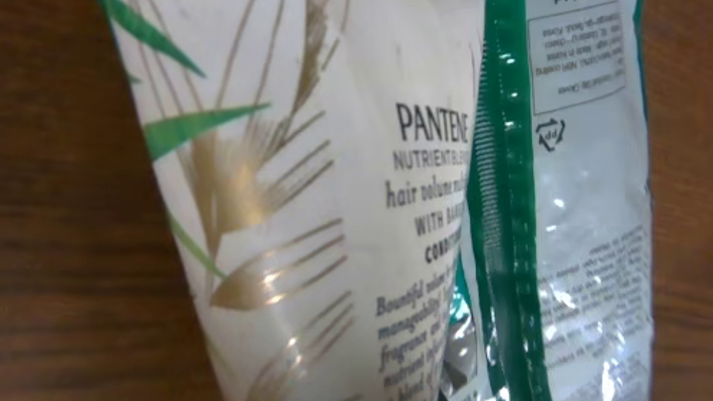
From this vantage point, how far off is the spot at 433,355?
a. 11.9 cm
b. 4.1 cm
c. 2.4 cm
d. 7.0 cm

d

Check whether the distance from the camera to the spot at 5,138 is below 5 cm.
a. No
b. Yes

a

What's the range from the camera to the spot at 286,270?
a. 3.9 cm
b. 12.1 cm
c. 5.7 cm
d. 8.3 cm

c

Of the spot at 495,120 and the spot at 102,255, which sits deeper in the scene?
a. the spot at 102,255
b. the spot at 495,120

b

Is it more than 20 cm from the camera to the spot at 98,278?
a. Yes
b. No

b

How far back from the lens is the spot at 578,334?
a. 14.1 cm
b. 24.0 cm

a

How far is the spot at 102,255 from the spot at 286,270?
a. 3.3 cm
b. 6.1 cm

b

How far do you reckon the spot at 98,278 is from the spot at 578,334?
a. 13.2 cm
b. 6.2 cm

a

